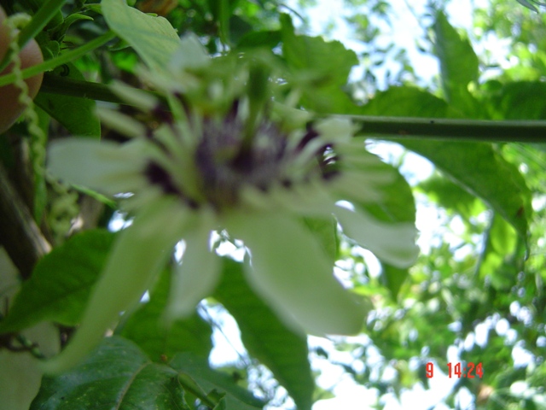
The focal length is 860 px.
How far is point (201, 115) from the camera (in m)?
0.13
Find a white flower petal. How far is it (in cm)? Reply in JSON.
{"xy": [125, 276], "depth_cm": 12.3}
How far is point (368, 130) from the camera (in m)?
0.17
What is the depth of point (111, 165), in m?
0.13
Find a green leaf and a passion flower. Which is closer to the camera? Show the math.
Green leaf: at (461, 155), depth ~ 22.3 cm
Passion flower: at (228, 194), depth ~ 12.8 cm
Comparison: 12.8 < 22.3
Answer: passion flower
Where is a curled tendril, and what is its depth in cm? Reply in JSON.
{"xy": [39, 136], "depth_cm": 16.4}
